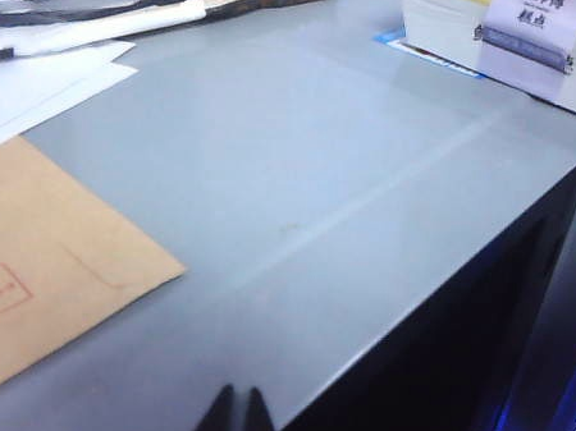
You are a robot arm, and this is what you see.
Query: So if I just push forward from here, do I pass within 3.6 centimetres of the brown envelope seen at x=7, y=258? Format: JSON
Result: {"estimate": false}
Query: Moving forward 3 centimetres along where it's aimed, does the hand stay short of the brown envelope seen at x=7, y=258? Format: JSON
Result: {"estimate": true}
